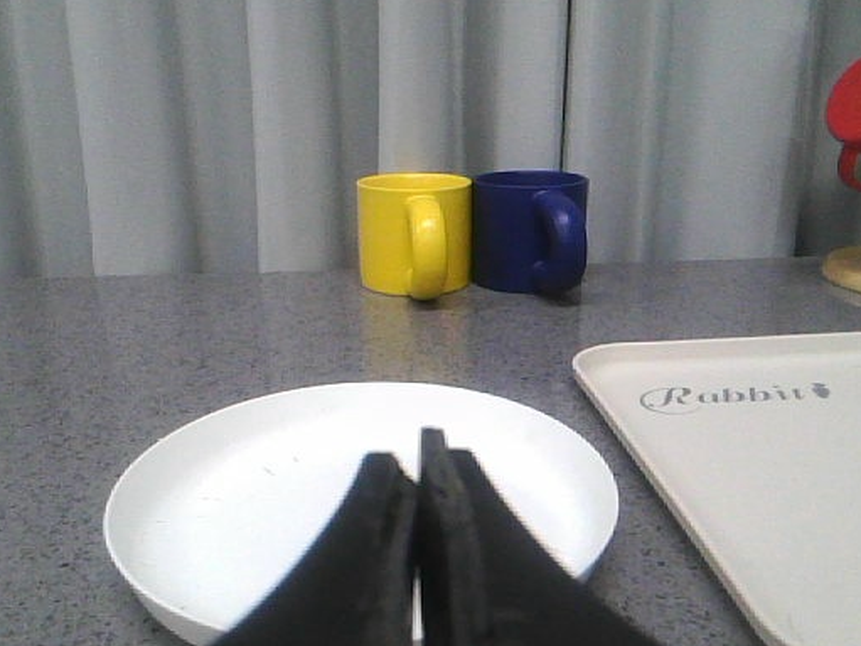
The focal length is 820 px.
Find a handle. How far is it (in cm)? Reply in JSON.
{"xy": [560, 270], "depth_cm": 57.6}
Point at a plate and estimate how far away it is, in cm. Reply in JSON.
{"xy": [213, 515], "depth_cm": 32.4}
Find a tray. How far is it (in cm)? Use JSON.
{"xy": [796, 451], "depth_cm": 36.1}
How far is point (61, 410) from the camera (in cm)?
42.6
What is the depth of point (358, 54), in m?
0.671
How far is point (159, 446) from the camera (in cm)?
33.9
